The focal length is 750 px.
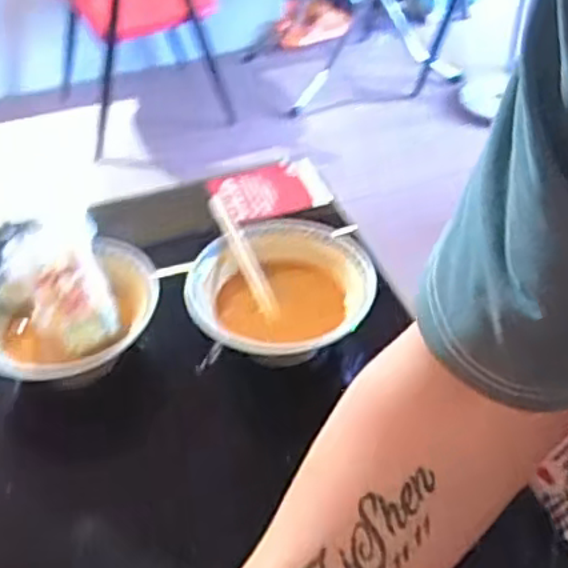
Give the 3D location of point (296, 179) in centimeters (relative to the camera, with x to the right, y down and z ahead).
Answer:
(1.7, -14.2, 101.0)

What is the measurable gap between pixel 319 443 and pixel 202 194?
64.2 cm

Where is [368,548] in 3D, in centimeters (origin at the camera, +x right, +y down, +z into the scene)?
(4.0, 12.7, 37.8)

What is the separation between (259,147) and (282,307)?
1661 millimetres

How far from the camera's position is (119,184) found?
259.0cm

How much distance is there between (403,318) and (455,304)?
52.3cm

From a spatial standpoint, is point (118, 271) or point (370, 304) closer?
point (370, 304)

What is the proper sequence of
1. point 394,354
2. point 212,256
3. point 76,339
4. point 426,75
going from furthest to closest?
point 426,75 > point 212,256 > point 76,339 > point 394,354

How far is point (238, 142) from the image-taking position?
2.363 metres

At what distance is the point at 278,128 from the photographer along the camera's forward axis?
2393 mm

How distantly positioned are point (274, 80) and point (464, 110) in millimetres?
696

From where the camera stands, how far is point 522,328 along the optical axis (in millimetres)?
327

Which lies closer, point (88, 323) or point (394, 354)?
point (394, 354)

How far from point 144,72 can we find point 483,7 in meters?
1.252

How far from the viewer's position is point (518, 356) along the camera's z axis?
0.348 metres

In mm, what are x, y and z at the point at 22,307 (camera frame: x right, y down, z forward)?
(-268, 24, 753)

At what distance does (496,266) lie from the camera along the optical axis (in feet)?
1.090

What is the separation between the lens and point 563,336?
32.6 centimetres

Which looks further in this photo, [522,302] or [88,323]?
[88,323]

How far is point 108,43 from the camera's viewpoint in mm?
2377

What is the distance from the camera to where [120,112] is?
263.0cm

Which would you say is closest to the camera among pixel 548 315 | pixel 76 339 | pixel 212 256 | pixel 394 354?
pixel 548 315

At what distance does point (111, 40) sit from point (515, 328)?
2.308 m
